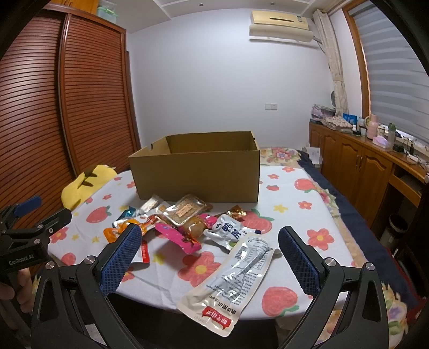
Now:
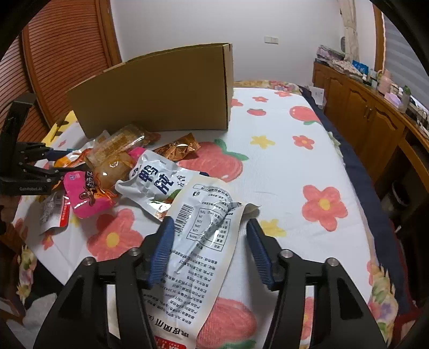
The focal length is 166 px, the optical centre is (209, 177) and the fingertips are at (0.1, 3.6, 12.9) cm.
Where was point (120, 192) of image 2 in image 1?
[208, 238]
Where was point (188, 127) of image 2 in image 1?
[231, 200]
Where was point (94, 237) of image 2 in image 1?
[184, 269]
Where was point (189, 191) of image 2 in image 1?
[245, 240]
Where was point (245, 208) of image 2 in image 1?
[274, 251]
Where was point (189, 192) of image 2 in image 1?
[245, 240]
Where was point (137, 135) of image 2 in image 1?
[199, 204]
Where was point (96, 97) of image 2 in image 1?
[161, 171]
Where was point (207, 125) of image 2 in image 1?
[245, 199]
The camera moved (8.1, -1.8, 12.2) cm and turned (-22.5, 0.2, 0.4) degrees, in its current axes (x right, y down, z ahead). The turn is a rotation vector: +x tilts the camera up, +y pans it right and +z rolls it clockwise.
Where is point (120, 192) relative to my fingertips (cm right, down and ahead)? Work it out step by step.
In image 1: (208, 238)
Lens distortion: too large to triangulate
Depth: about 15.0 cm
Right of the camera: about -9.1 cm
Down from the camera: about 1.5 cm
From the fingertips = (right, down, depth) - fingertips = (-9.1, 1.5, 15.0) - (0.1, 3.6, 12.9) = (-9.2, -2.1, 2.1) cm
Between the fingers? no
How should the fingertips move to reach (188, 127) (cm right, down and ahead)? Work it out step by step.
In image 1: (231, 200)
Lens distortion: small
Corrected for the turn = (231, 200) rotated by (22.5, -0.2, -0.4) degrees = (231, 134)
Parallax in x = 231 - 188 = 43 px
Pixels from centre = 231 - 209 = 22 px
Depth = (focal length * move right - pixels from centre * move ahead) / parallax = (166 * 8.1 - 22 * 12.2) / 43 = (1344.6 - 268.4) / 43 = 1076.2 / 43 = 25.0 cm
Right of the camera: about -3.3 cm
Down from the camera: about -7.9 cm
From the fingertips = (right, down, depth) - fingertips = (-3.3, -7.9, 25.0) - (0.1, 3.6, 12.9) = (-3.4, -11.5, 12.1) cm
Between the fingers? no
